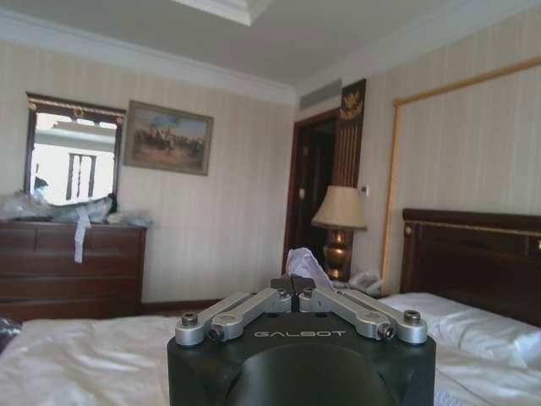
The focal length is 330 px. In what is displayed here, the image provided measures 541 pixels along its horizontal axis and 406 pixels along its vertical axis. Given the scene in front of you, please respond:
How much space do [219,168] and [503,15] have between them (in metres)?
2.583

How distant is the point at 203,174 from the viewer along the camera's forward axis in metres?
3.440

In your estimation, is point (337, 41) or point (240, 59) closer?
point (337, 41)

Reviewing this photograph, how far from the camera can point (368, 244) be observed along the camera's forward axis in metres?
2.652

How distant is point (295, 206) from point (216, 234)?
3.095ft

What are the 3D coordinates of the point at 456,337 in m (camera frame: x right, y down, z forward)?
(0.834, 0.585, 1.490)

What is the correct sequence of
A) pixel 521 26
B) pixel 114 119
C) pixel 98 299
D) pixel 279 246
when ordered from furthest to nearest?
pixel 279 246
pixel 114 119
pixel 98 299
pixel 521 26

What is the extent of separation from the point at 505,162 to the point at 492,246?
0.454 meters

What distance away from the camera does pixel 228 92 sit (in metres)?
3.533

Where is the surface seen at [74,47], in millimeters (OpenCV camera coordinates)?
(-1731, -1400, 2896)

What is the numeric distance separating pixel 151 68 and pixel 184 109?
18.86 inches

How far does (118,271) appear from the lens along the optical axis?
267.8 centimetres

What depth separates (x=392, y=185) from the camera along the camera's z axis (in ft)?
8.081

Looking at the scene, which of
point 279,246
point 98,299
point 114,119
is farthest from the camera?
point 279,246

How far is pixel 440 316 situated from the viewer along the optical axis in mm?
1624

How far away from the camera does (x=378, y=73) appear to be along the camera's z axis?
2685 mm

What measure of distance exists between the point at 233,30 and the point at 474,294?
251.5cm

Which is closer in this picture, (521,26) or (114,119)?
(521,26)

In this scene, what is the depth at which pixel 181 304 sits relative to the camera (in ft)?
11.085

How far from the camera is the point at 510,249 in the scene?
65.79 inches

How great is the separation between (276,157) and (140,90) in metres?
1.561

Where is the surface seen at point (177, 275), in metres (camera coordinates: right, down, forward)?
(-0.963, 0.690, 3.375)

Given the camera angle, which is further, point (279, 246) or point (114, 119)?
point (279, 246)
